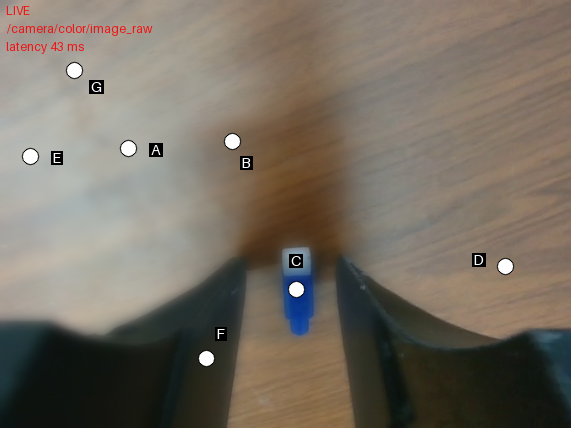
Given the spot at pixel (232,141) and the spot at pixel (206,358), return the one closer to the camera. the spot at pixel (206,358)
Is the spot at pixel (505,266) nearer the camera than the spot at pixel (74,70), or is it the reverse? the spot at pixel (74,70)
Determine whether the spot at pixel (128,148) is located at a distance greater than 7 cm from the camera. yes
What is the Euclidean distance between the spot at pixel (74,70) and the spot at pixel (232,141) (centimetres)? 5.8 cm
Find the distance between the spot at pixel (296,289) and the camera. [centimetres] 14.6 cm
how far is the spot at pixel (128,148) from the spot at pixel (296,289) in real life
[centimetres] 8.5 cm
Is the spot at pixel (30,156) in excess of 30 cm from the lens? no
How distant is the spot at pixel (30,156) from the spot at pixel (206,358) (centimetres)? 10.6 cm
